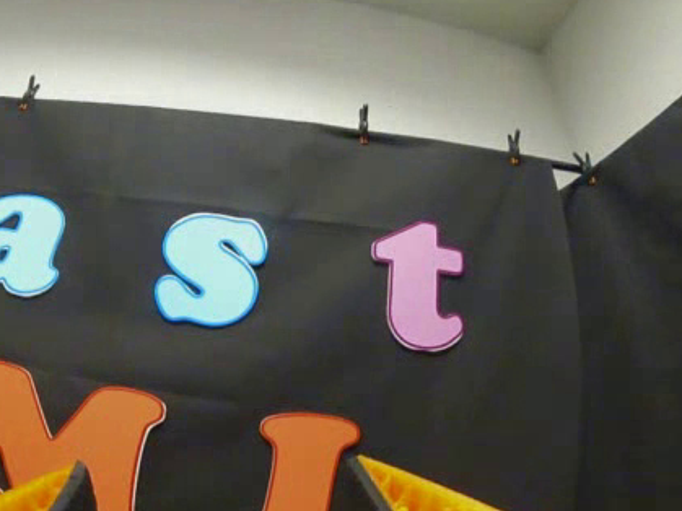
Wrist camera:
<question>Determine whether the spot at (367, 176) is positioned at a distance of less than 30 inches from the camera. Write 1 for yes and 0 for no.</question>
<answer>0</answer>
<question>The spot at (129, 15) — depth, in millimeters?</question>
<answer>The spot at (129, 15) sits about 1720 millimeters away.</answer>
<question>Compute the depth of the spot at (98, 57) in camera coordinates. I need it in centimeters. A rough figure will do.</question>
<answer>Estimated at 160 centimeters.</answer>
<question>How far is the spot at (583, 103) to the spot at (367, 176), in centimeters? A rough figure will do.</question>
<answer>My estimate is 157 centimeters.</answer>
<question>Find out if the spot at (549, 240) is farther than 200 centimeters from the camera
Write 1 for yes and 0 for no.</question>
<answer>0</answer>
